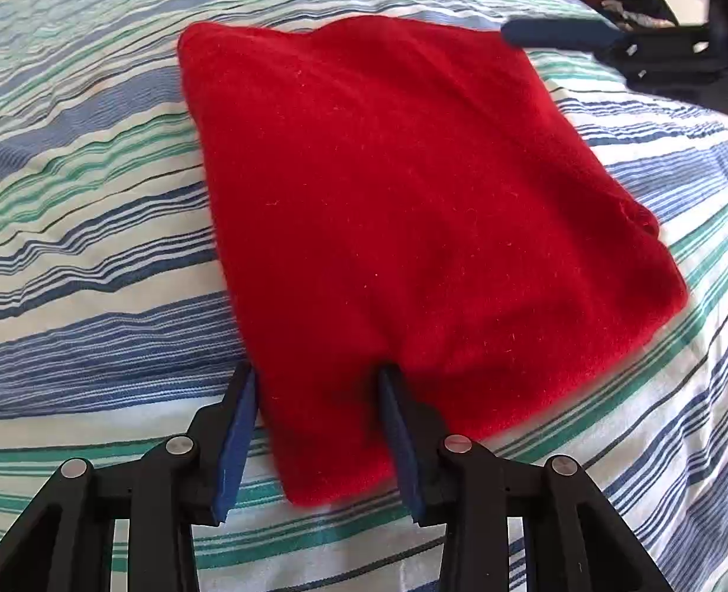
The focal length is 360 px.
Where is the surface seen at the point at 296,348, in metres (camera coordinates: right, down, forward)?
(-0.019, 0.015, 0.101)

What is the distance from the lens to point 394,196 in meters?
0.114

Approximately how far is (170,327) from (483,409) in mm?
112

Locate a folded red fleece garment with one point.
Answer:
[416, 222]

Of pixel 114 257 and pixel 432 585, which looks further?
pixel 114 257

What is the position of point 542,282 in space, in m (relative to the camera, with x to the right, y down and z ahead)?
(0.060, -0.004, 0.112)

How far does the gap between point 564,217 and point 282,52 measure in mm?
148

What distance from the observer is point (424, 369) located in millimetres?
104

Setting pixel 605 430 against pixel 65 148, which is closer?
pixel 605 430

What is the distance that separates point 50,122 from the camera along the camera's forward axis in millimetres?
174

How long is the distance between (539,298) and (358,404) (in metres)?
0.067

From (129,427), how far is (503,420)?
0.409ft

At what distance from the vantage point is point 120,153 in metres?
0.161

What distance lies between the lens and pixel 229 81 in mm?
133

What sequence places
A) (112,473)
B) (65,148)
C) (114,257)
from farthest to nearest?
(65,148), (114,257), (112,473)

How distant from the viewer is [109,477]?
2.27 inches

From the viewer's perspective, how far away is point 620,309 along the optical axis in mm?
115

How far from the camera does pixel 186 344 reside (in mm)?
117
